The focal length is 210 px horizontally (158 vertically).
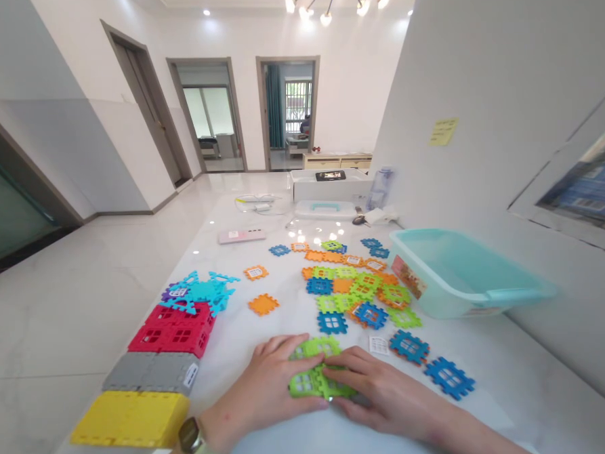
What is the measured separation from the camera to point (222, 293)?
1.278 ft

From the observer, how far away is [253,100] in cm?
328.2

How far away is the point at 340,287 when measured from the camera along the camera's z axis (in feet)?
1.551

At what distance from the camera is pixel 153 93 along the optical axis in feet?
8.408

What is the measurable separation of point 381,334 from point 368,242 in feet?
1.150

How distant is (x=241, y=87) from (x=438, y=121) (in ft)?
12.385

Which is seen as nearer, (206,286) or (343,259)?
(206,286)

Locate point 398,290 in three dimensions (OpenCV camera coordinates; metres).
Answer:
(0.207, 0.183, 0.467)

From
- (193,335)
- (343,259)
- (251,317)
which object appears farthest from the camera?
(343,259)

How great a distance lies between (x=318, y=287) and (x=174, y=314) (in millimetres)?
289

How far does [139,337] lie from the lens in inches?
12.10

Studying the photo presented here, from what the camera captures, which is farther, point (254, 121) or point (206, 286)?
point (254, 121)

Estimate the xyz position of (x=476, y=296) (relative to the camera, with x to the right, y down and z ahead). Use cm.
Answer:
(26.6, 14.3, 34.1)

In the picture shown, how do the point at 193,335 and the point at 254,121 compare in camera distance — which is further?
the point at 254,121

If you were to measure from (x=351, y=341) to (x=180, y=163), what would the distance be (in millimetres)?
4236

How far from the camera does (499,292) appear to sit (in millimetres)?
340

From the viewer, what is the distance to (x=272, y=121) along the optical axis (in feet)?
21.291

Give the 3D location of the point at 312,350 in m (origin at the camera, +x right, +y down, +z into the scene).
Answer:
(0.015, 0.272, 0.341)

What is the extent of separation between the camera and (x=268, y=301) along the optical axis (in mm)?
435

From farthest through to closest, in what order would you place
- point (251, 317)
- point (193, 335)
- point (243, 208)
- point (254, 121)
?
point (254, 121) > point (243, 208) > point (251, 317) > point (193, 335)

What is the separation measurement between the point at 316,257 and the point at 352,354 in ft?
1.042

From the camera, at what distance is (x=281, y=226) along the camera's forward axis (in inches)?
29.31

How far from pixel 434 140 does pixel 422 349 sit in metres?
0.635
